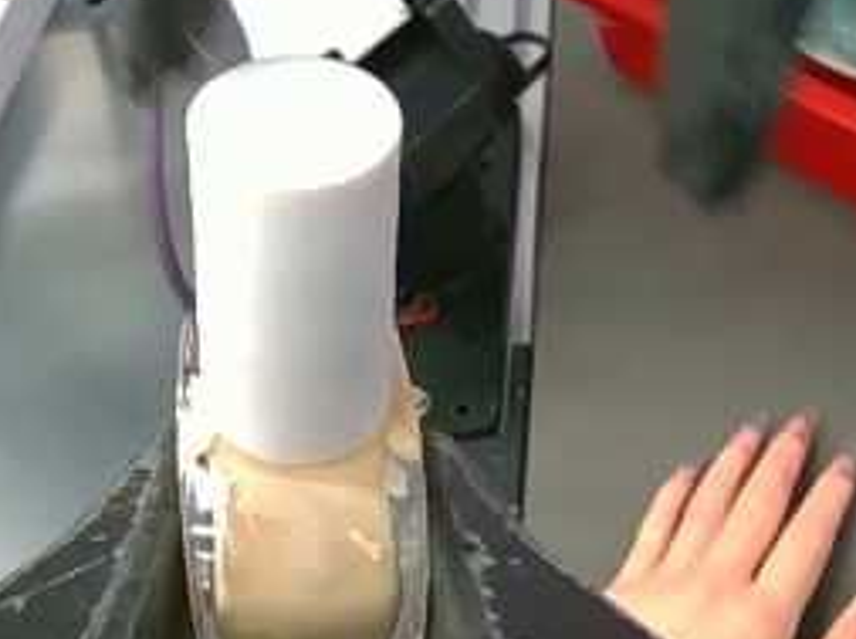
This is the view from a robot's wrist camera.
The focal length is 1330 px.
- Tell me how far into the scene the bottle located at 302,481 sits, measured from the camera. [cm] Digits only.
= 10.8
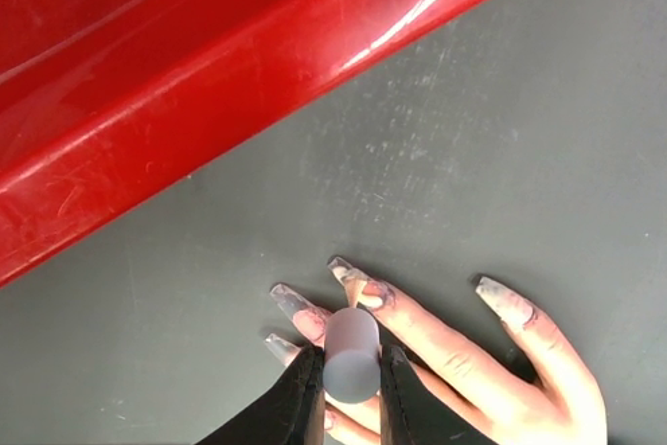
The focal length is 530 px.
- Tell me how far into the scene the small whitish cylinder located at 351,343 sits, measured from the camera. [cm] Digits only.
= 13.6
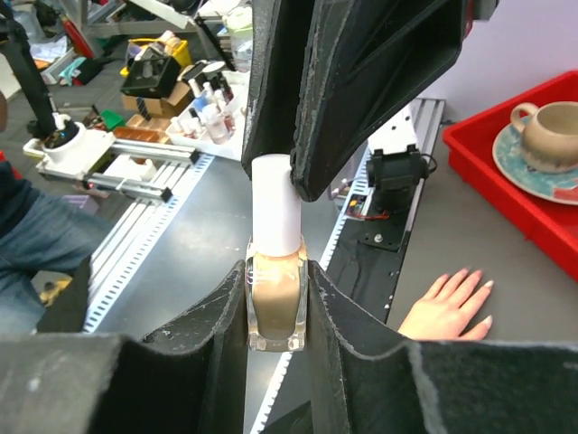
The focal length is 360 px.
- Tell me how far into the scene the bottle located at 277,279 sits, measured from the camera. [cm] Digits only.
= 11.1
